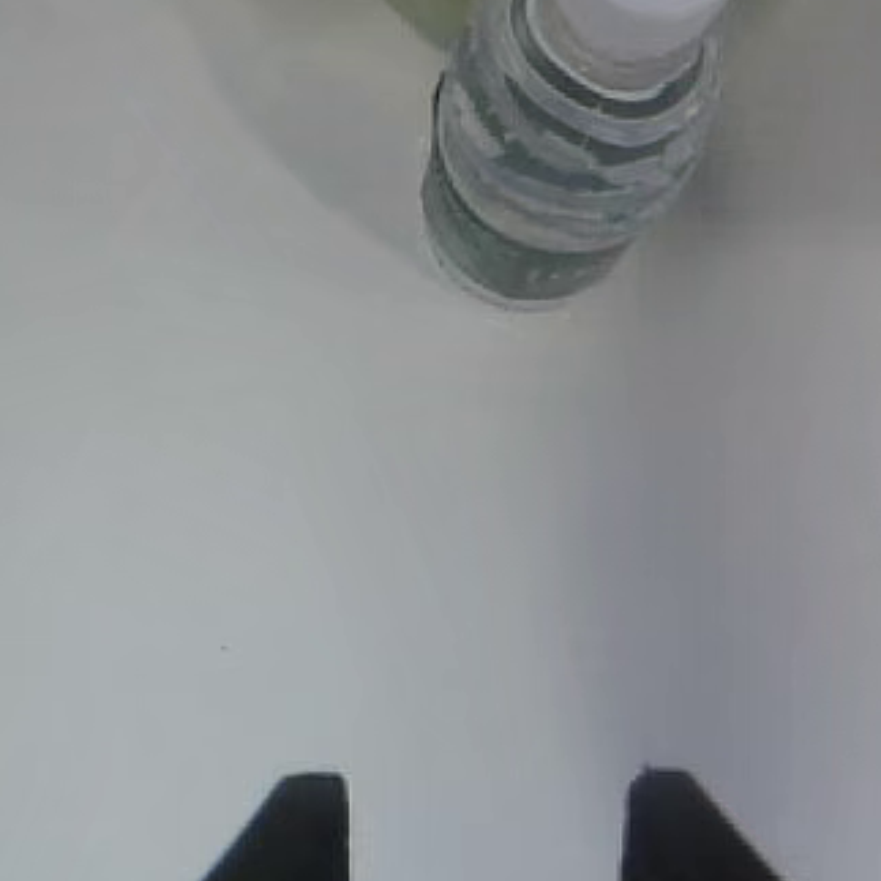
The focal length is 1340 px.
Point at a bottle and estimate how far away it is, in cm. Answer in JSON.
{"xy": [576, 96], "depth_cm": 25.7}
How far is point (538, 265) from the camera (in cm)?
33.2
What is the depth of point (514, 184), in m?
0.292
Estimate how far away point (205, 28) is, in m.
0.394
